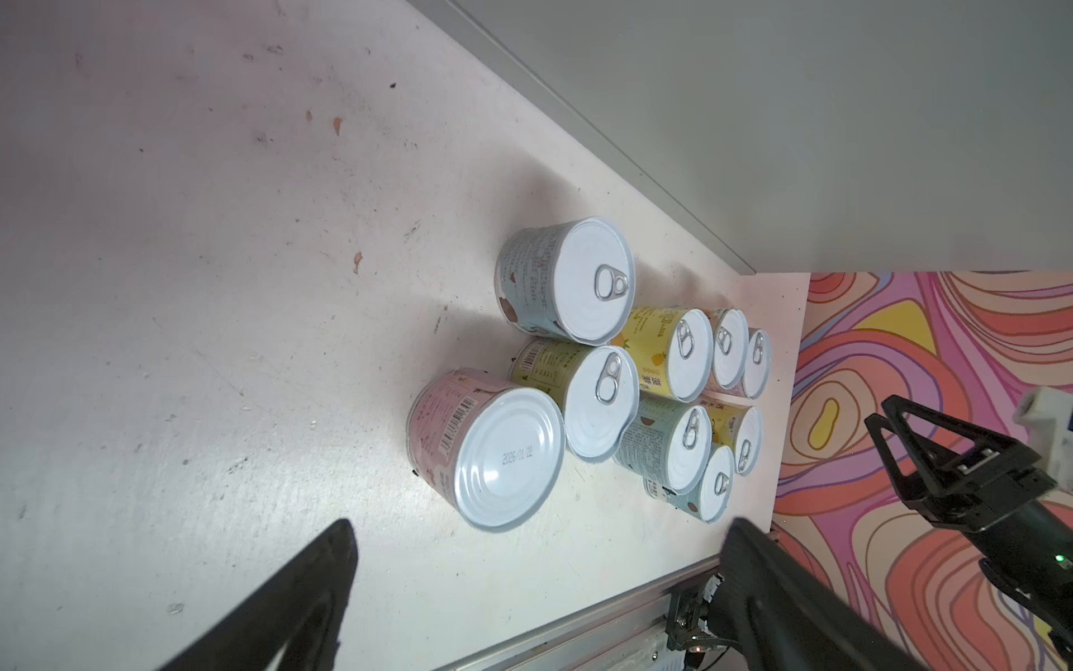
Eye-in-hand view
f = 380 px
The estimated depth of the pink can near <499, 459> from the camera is 20cm.
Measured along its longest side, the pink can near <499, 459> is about 9cm.
